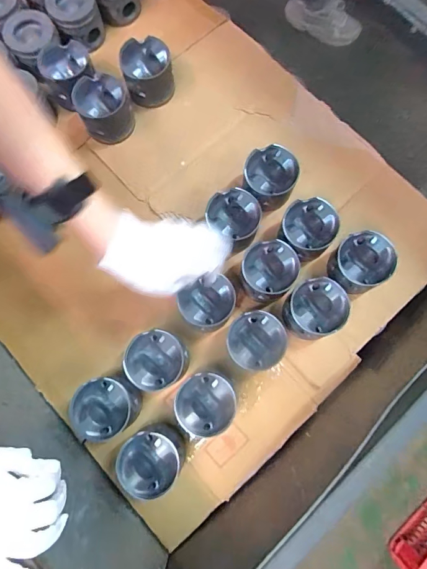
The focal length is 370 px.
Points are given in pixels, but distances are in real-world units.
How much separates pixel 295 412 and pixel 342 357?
115mm

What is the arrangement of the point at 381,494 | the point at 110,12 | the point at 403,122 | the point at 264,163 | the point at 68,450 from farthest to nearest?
1. the point at 403,122
2. the point at 381,494
3. the point at 110,12
4. the point at 264,163
5. the point at 68,450

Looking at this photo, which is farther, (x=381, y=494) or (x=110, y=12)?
(x=381, y=494)

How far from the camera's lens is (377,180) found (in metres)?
0.64

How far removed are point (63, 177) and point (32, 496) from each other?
1.066 ft

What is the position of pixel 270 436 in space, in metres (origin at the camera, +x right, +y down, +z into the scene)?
(0.090, 0.239, 0.576)

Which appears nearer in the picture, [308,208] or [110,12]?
[308,208]

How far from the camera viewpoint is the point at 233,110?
68.3 centimetres

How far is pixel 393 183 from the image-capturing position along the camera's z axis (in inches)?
25.25

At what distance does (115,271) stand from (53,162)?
130mm

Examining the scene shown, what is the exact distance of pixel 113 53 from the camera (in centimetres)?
74.5

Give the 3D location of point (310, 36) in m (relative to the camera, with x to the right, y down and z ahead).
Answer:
(0.333, -0.855, 1.268)

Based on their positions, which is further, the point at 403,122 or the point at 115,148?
the point at 403,122

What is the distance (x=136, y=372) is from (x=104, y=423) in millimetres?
93

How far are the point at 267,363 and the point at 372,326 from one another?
0.633 feet

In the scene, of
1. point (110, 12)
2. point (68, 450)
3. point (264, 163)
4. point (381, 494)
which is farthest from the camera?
point (381, 494)

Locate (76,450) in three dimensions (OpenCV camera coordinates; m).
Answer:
(-0.212, 0.258, 0.570)

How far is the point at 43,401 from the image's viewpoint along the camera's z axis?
0.60 m

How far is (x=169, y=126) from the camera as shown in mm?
685

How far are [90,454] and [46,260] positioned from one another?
34.0 centimetres

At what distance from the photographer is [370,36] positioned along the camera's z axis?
116.2 cm

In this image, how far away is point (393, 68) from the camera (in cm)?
117.4

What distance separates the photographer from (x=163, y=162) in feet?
2.23
